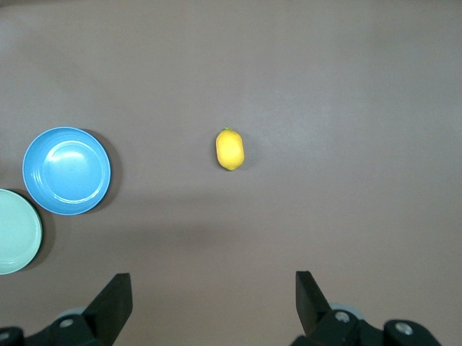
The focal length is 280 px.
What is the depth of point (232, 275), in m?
0.653
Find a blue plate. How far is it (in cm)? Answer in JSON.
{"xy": [67, 171], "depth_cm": 63.8}
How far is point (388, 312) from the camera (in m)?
0.650
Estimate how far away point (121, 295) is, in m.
0.136
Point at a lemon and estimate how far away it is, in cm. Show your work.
Pixel: (229, 149)
Edge pixels: (227, 127), (232, 170)
Size in pixels = √((232 − 227)² + (170 − 127)²) = 43 px
Physical size ≈ 9.1 cm
Depth = focal length × physical size / size in pixels = 280 × 9.1 / 43 = 59.3 cm
